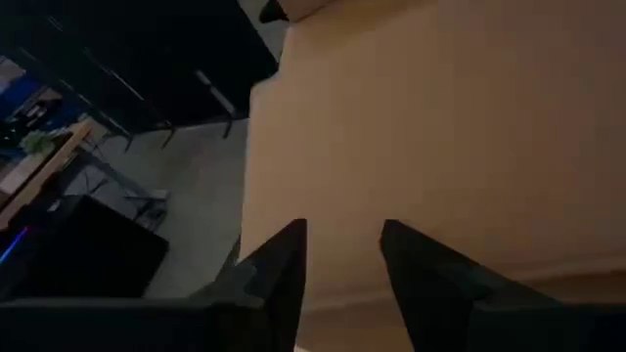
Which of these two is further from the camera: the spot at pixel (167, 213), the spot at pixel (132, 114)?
the spot at pixel (132, 114)
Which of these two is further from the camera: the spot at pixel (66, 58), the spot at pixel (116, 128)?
the spot at pixel (116, 128)
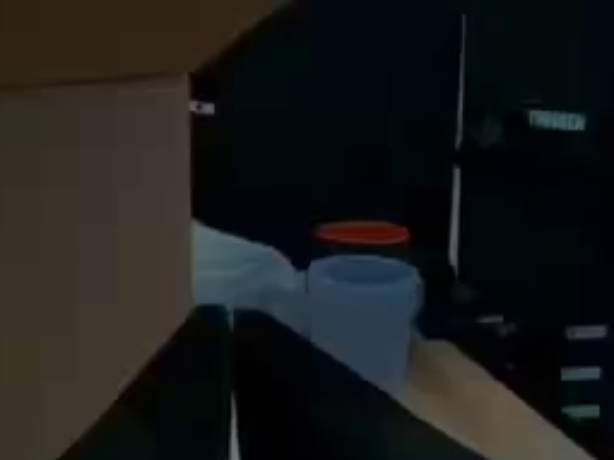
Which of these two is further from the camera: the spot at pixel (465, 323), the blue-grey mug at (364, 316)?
the spot at pixel (465, 323)
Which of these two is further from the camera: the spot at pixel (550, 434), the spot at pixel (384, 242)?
the spot at pixel (384, 242)
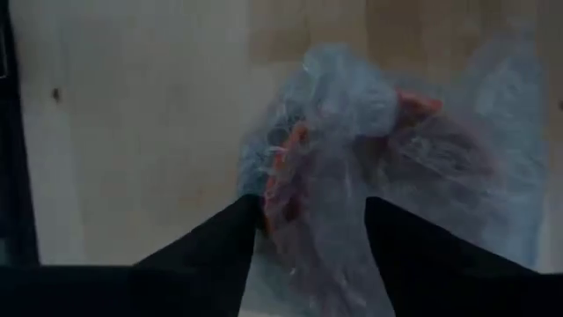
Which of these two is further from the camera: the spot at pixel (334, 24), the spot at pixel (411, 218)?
the spot at pixel (334, 24)
